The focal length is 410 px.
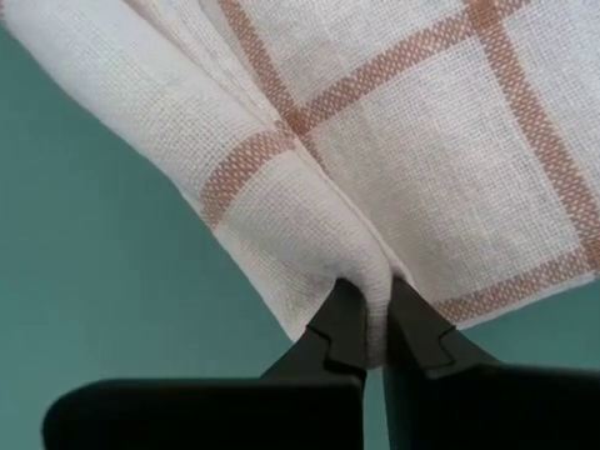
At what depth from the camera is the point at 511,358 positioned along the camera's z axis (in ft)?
0.371

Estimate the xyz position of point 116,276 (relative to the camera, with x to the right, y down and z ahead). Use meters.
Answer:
(-0.065, 0.019, 0.148)

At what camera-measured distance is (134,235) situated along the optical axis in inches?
5.69

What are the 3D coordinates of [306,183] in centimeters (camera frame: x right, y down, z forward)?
(0.2, -1.1, 10.5)

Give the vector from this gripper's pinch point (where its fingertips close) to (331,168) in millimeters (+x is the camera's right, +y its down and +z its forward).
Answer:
(-7, -36, 13)

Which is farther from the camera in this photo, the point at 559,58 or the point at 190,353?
the point at 190,353

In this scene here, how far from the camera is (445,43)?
109mm

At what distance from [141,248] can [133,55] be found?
63 mm

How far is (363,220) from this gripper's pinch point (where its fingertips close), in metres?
0.021

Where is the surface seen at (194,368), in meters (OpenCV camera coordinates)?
(-0.036, 0.050, 0.142)

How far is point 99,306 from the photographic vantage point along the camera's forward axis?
0.151 metres

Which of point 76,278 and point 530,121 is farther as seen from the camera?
point 76,278

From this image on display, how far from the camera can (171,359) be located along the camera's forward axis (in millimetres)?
144

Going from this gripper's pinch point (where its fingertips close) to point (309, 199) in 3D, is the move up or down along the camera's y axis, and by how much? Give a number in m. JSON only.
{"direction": "up", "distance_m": 0.026}

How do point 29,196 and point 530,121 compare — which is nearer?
point 530,121

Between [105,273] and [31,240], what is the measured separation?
0.034 meters

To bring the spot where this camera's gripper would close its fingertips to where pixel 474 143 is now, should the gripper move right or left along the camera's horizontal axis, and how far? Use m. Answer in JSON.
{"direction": "right", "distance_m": 0.031}

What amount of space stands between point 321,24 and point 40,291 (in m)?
0.139

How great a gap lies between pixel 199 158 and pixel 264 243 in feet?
0.094

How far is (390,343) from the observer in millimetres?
79

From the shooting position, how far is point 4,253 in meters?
0.160

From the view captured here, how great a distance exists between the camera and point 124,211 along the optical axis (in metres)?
0.145

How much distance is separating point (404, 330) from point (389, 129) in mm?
62

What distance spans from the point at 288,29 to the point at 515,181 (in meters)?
0.077

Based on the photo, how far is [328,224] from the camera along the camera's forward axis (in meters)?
0.100
